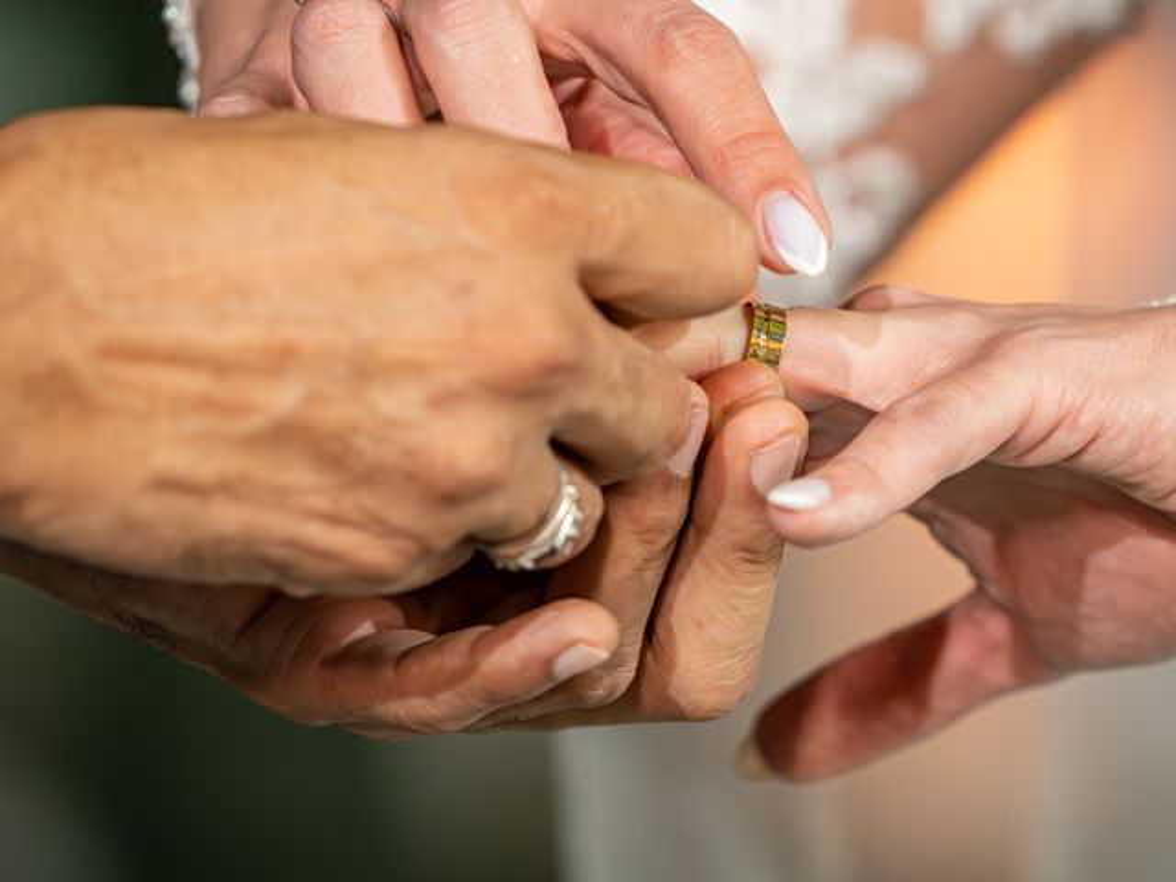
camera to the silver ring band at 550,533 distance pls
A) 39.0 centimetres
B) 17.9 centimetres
A)
